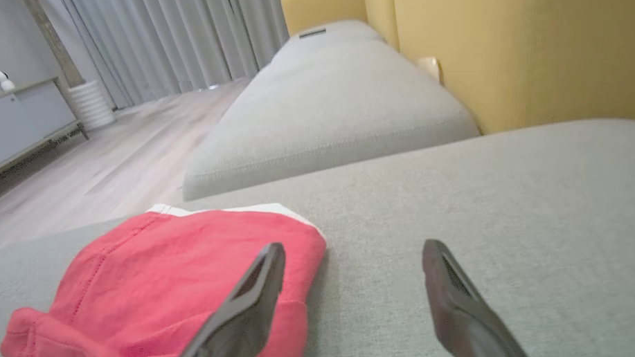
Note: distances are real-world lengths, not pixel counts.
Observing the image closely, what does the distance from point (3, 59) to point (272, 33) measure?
2.114 meters

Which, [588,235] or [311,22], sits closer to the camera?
[588,235]

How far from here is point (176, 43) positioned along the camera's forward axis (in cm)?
363.0

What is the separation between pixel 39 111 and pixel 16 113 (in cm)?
18.1

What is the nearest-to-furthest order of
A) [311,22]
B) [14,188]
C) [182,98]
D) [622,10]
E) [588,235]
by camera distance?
[588,235]
[622,10]
[14,188]
[311,22]
[182,98]

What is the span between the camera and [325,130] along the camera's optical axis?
618 millimetres

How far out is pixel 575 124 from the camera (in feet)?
1.298

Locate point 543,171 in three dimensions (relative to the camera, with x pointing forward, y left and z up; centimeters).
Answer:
(29.0, -20.1, 0.7)

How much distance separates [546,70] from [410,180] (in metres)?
0.312

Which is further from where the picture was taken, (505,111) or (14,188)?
(14,188)

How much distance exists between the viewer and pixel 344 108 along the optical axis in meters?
0.665

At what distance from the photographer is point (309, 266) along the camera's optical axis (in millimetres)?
209

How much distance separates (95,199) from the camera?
1637 mm

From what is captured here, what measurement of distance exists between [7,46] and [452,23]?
3.389 m

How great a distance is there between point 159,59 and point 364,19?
85.93 inches

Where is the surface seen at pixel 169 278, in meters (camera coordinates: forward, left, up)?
(0.202, 0.087, -0.059)

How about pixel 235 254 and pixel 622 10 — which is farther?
pixel 622 10

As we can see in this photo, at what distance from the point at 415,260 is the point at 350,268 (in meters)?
0.045

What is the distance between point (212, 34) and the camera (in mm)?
3581

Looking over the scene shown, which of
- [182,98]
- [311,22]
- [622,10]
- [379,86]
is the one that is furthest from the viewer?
[182,98]

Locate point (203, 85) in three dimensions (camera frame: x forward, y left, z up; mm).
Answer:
(3801, 1162, 947)

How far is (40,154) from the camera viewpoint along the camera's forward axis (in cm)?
286.1

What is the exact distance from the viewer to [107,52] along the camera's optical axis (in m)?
3.671
